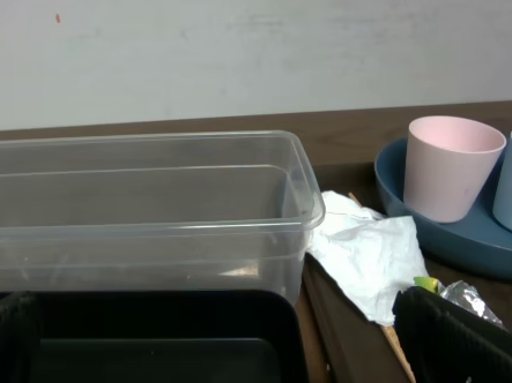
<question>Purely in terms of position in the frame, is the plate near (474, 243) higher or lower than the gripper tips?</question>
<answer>Higher</answer>
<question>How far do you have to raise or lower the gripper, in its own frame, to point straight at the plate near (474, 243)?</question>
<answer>Down by 9.7 centimeters</answer>
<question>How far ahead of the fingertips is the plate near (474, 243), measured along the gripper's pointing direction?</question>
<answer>15.8 centimeters</answer>
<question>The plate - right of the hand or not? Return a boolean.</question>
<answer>True</answer>
